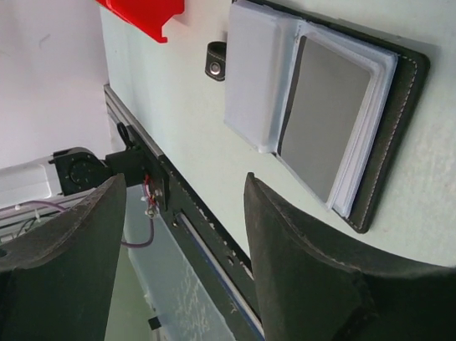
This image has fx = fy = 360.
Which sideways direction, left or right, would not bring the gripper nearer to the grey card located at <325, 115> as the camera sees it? left
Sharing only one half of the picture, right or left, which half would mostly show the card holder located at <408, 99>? right
